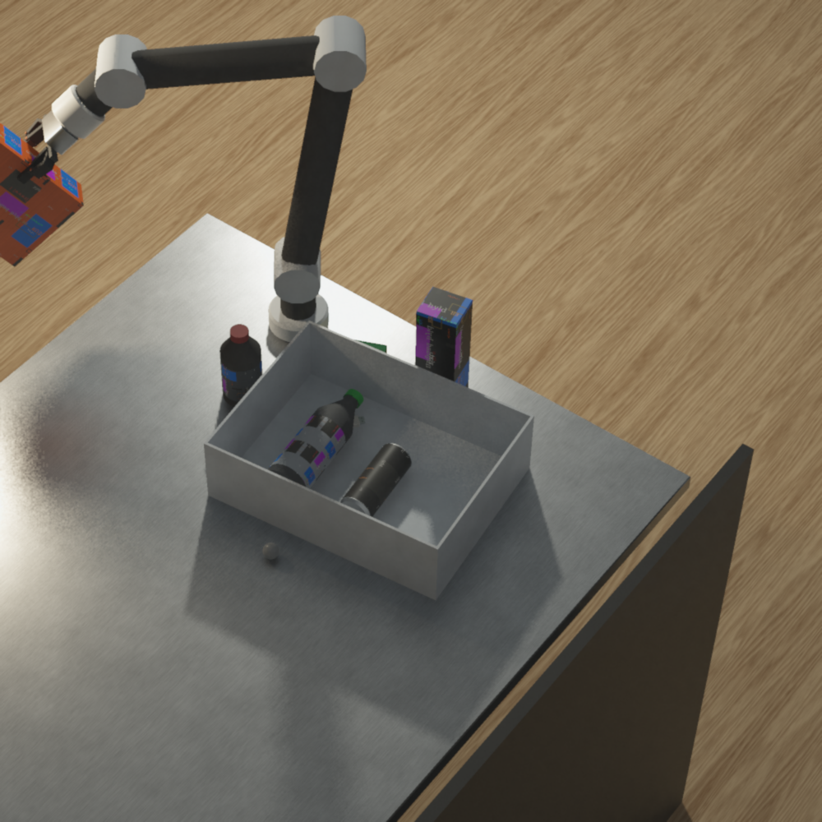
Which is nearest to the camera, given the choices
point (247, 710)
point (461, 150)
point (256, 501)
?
point (247, 710)

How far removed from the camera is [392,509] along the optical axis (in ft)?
10.64

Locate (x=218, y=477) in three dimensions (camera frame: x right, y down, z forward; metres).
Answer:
(-0.291, 0.100, 3.213)

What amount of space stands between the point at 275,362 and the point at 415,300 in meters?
1.52

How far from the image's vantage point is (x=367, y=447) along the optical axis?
10.919 feet

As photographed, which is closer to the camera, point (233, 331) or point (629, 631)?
point (629, 631)

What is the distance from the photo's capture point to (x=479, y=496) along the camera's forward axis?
3.13 metres

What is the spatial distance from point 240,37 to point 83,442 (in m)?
2.31

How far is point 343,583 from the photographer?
10.337ft

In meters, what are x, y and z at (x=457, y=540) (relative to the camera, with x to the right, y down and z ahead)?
(0.068, 0.189, 3.113)

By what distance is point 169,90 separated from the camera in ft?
17.29

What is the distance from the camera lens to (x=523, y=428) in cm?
320.3

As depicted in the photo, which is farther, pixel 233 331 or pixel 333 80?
pixel 233 331

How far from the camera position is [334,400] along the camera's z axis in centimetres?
339.4

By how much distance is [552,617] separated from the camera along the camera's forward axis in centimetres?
311.4

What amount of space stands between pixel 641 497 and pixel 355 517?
1.541 ft

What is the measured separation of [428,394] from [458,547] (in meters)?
0.29
